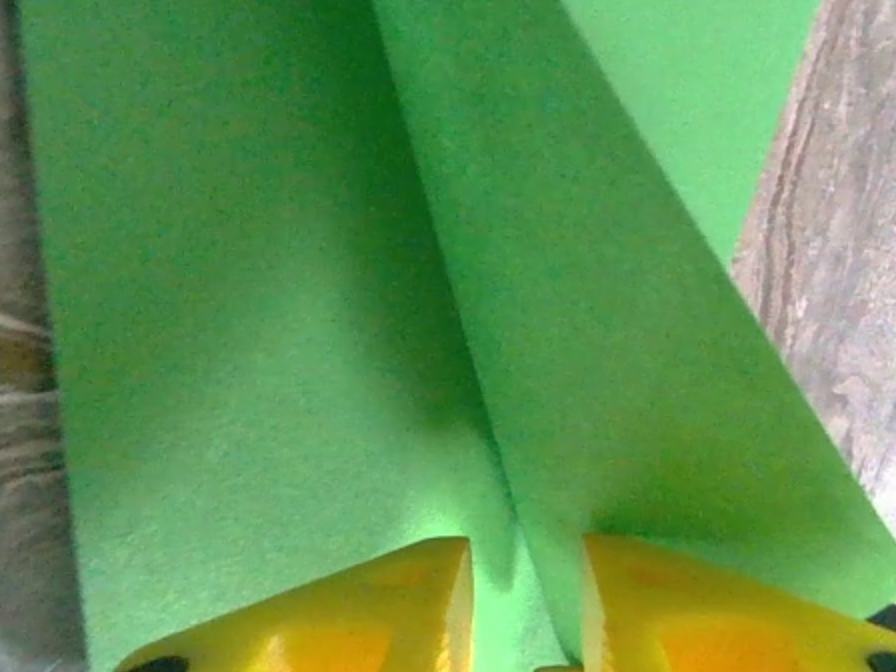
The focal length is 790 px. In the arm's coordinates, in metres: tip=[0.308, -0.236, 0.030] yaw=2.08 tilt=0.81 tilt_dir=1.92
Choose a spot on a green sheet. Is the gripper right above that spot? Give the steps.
Green sheet: pixel (389, 237)
Spot straight below the gripper: (442, 512)
Offset right in the image: about -0.004 m
Offset up in the image: about 0.042 m
Image right, in the arm's axes = (cos(yaw), sin(yaw)) = (cos(2.08), sin(2.08)) = (-0.487, 0.873)
Image up, in the arm's axes = (-sin(yaw), cos(yaw)) = (-0.873, -0.487)
Move = offset right * image right + offset up * image up = -0.004 * (-0.487, 0.873) + 0.042 * (-0.873, -0.487) = (-0.035, -0.024) m
Target = tip + move = (0.308, -0.236) + (-0.035, -0.024) = (0.273, -0.260) m
Distance to move = sqrt((-0.035)^2 + (-0.024)^2) = 0.042 m
Lined up (within 0.02 m)? 0.042 >= 0.02, so no
